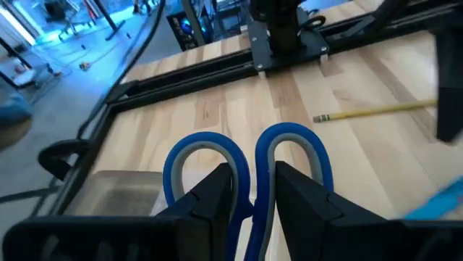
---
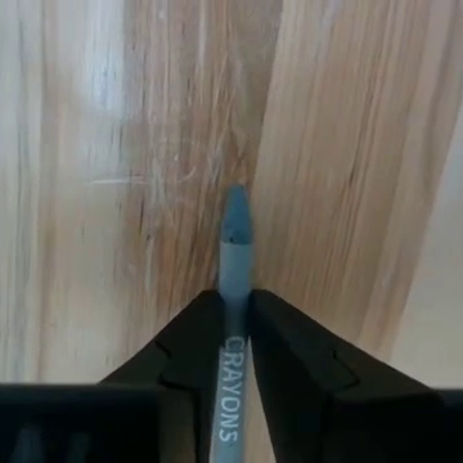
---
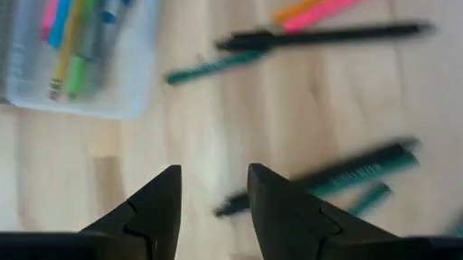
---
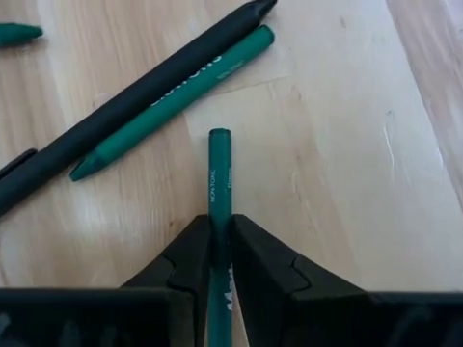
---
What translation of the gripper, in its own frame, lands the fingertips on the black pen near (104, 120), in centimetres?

left 3.8 cm; up 3.9 cm; back 0.0 cm

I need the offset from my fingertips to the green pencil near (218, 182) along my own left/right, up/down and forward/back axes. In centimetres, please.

left 0.3 cm; up 2.0 cm; back 0.5 cm

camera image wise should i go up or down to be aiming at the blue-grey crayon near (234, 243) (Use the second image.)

up

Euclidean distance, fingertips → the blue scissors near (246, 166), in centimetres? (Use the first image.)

1.3 cm

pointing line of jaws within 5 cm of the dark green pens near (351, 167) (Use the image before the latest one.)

no

